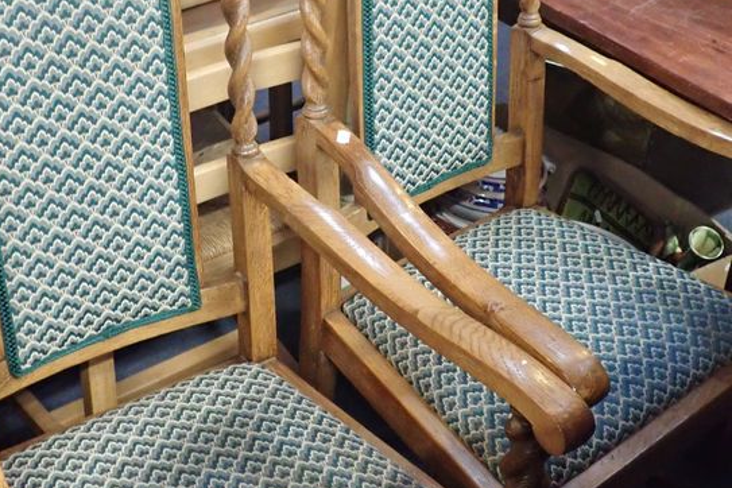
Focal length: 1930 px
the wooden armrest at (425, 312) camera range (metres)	2.04
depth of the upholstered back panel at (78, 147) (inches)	84
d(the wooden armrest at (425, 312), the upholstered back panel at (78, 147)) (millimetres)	423
